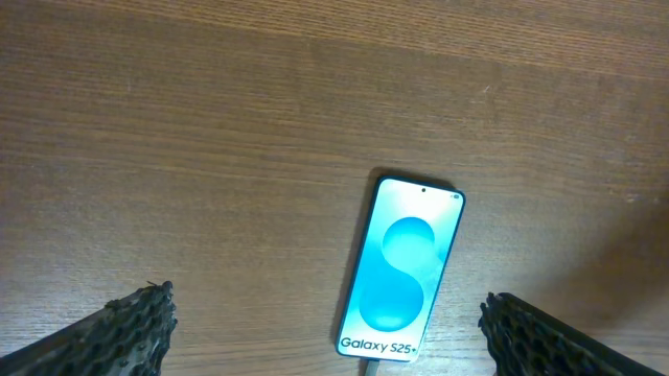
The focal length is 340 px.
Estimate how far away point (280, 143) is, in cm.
25.0
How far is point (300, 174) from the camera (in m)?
0.257
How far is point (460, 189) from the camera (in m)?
0.282
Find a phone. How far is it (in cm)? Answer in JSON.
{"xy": [416, 207], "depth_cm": 26.8}
